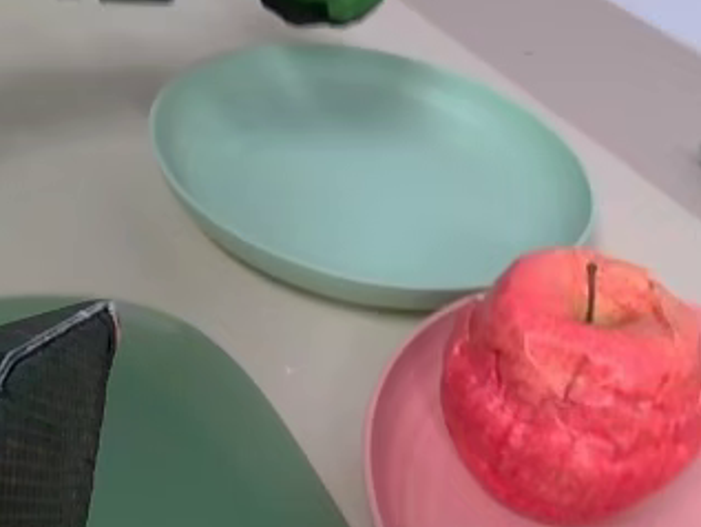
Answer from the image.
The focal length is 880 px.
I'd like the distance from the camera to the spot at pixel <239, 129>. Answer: Relative to the camera, the spot at pixel <239, 129> sits at a depth of 0.420 m.
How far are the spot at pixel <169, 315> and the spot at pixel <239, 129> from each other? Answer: The segment joining the spot at pixel <169, 315> and the spot at pixel <239, 129> has a length of 0.140 m.
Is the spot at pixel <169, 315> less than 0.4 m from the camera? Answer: Yes
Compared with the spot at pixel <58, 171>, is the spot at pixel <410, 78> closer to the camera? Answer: No
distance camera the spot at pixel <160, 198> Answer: Along the camera's viewing axis, the spot at pixel <160, 198> is 0.368 m out.
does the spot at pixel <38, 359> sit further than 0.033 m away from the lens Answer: Yes
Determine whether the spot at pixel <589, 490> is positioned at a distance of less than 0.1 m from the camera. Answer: No
